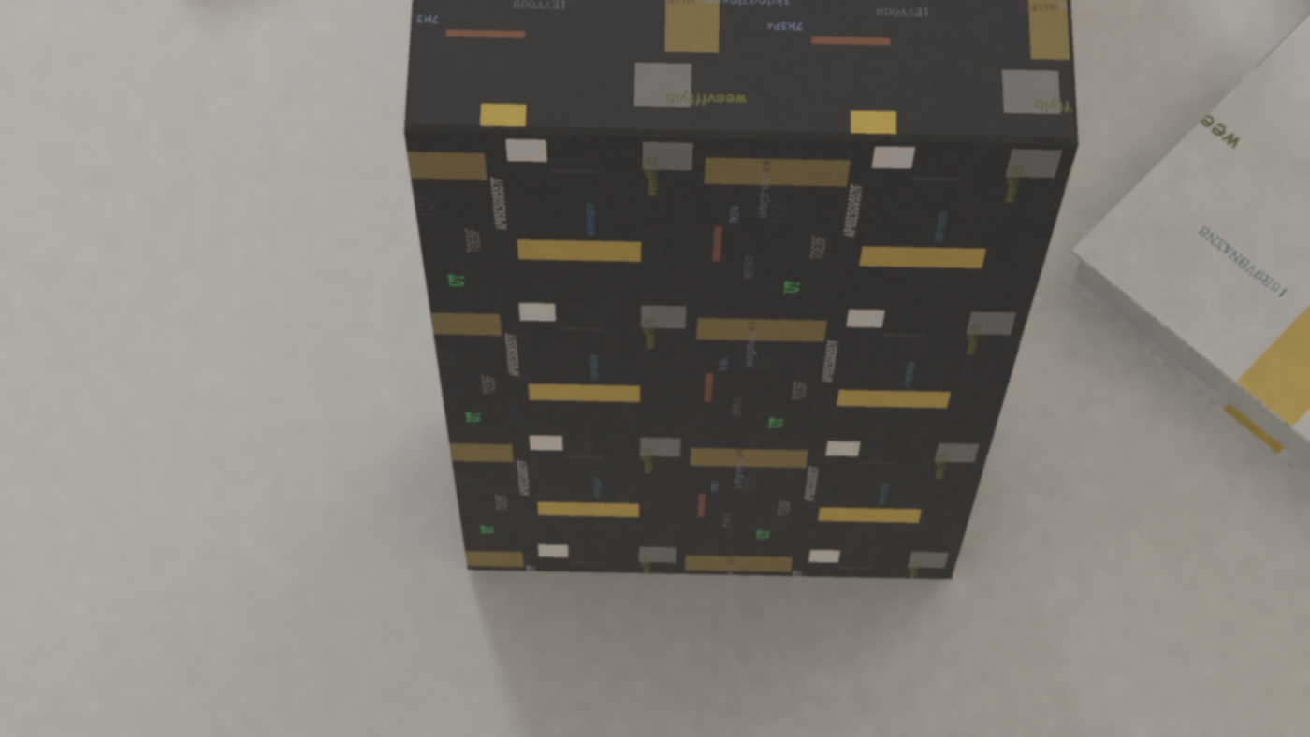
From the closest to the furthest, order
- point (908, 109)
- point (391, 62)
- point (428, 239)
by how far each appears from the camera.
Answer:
1. point (908, 109)
2. point (428, 239)
3. point (391, 62)

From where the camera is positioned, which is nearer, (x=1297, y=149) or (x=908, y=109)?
(x=908, y=109)

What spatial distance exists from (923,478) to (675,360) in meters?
0.065

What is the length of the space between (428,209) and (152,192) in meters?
0.185

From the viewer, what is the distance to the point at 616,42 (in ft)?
1.312

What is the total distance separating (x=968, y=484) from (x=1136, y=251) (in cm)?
8.4

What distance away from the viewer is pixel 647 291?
17.25 inches

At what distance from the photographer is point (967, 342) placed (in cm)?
45.3

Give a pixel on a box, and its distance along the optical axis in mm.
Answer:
[731, 270], 431 mm

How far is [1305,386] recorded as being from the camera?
0.553 meters

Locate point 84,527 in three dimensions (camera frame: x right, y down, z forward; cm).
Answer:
(-11.2, 3.1, 55.4)

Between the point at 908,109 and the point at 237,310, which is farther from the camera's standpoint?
the point at 237,310

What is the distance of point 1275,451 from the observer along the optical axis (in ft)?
1.842

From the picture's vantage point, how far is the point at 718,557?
1.775ft

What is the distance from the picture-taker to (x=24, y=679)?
1.772ft

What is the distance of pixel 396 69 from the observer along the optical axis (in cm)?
59.8

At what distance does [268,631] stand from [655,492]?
0.086 metres

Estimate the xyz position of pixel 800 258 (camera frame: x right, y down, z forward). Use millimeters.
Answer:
(22, -17, 427)
